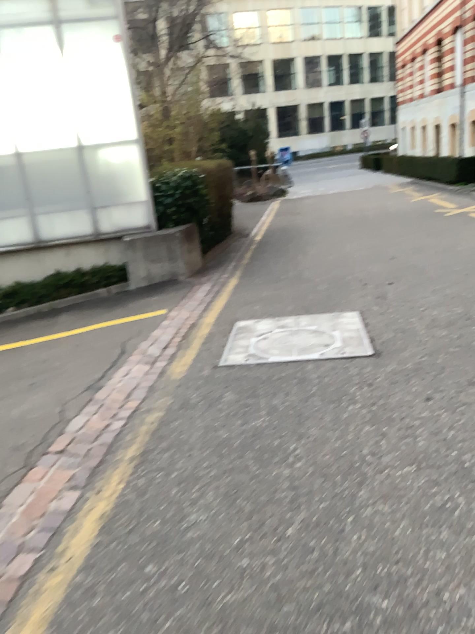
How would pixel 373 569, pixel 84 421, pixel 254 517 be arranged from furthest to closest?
pixel 84 421, pixel 254 517, pixel 373 569

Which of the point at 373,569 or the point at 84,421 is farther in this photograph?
the point at 84,421

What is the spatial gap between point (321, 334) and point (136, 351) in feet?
4.93

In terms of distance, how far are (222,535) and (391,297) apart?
3.30 m

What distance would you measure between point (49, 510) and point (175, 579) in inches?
31.1

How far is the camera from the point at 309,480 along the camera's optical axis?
2363mm

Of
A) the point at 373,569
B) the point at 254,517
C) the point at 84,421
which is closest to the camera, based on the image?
the point at 373,569

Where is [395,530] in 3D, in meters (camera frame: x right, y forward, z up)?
(0.60, 1.99, -0.82)

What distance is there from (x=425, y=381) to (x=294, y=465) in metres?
1.14

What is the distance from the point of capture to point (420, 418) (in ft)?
9.06

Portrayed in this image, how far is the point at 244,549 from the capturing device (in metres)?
1.99

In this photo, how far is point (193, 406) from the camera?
10.7ft

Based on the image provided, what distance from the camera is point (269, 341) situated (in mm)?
4141

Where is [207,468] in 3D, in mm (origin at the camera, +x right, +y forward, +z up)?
(-139, 2578, -768)

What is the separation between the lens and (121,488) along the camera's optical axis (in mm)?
2492

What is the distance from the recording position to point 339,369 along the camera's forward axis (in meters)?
3.53

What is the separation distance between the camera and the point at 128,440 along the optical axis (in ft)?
9.61

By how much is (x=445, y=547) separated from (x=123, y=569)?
3.83 feet

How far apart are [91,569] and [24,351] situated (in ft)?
10.5

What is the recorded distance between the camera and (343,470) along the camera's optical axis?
7.88 feet

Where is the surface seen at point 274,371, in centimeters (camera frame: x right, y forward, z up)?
(26, 361, -42)

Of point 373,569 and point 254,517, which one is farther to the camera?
point 254,517
